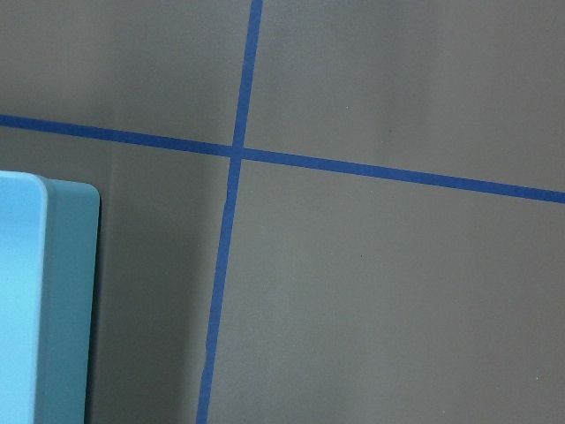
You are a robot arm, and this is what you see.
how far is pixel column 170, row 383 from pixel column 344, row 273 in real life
approx. 19.5 centimeters
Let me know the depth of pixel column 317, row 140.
approx. 37.3 centimeters
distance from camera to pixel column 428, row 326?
approx. 38.8 centimeters
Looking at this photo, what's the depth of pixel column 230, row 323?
approx. 38.4 centimeters
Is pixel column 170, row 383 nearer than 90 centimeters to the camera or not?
yes
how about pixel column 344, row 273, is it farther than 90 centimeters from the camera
no
